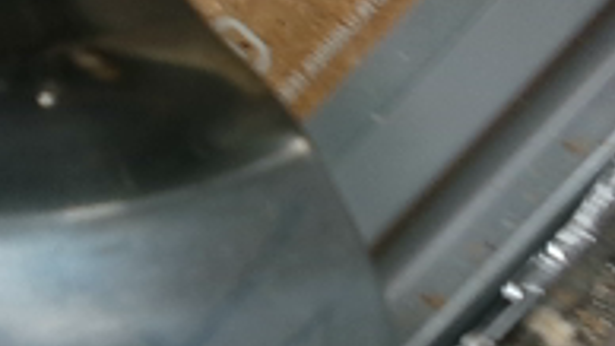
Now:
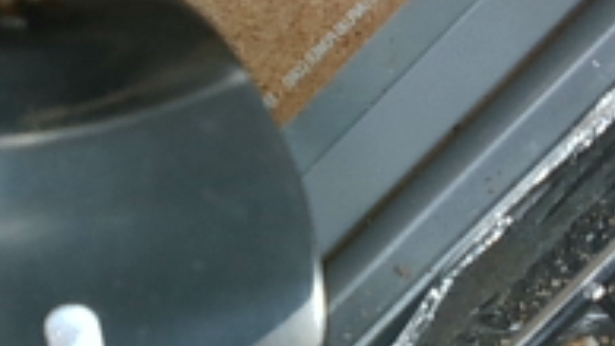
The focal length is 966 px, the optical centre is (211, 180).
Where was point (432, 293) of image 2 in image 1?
[611, 169]
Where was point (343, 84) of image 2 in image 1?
out of view
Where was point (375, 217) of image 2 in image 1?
[533, 89]
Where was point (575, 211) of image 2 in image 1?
out of view
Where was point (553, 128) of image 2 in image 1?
out of view
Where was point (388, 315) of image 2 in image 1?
[557, 198]
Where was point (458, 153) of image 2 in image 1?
out of view
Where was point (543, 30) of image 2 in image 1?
out of view
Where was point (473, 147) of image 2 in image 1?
out of view
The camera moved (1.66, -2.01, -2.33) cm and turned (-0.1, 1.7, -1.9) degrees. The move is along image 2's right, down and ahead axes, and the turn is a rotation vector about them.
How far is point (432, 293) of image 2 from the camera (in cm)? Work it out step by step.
Match in image 1: (611, 169)
Lens distortion: small
With the camera's turn undone = (611, 169) rotated by (0.1, -1.7, 1.9) degrees = (578, 180)
Disparity in x = 578 - 432 = 146 px
Pixels from centre = 578 - 211 = 367 px
Depth = (focal length * move right - pixels from centre * move ahead) / disparity = (966 * 1.66 - 367 * (-2.33)) / 146 = (1603.56 - (-855.11)) / 146 = 2458.67 / 146 = 16.8 cm
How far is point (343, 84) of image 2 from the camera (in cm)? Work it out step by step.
Match in image 1: out of view, so can't triangulate
Estimated depth ≈ 18.4 cm
